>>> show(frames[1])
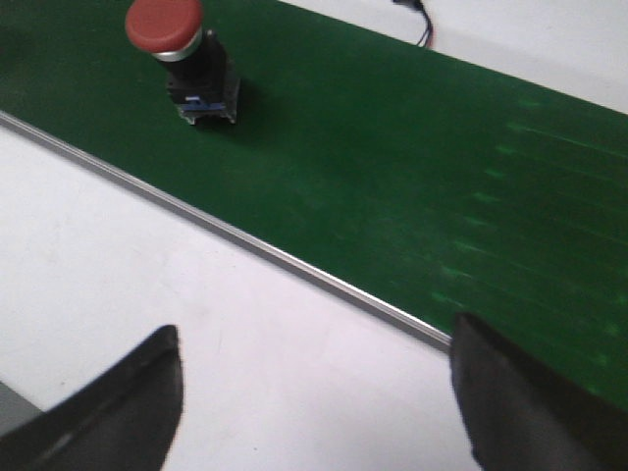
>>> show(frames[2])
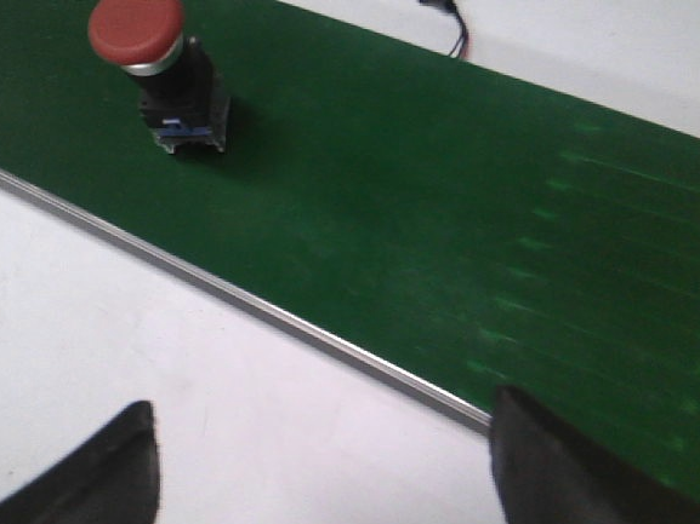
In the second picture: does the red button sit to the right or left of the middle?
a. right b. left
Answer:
b
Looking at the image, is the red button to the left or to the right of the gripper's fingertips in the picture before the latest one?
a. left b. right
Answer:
a
